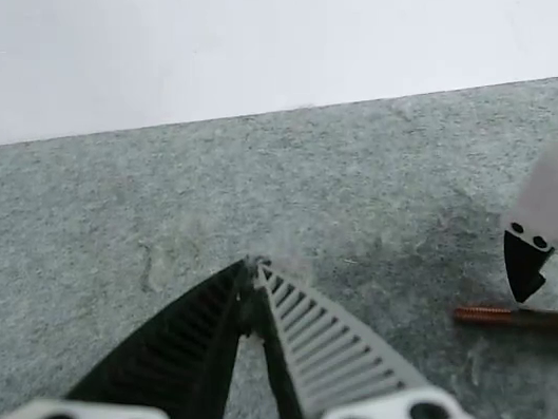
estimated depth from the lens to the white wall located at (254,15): 410 millimetres
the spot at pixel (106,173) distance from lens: 403 millimetres
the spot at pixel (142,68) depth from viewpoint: 436 millimetres
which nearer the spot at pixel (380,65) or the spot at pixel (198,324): the spot at pixel (198,324)
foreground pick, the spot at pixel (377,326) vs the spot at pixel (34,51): the spot at pixel (377,326)
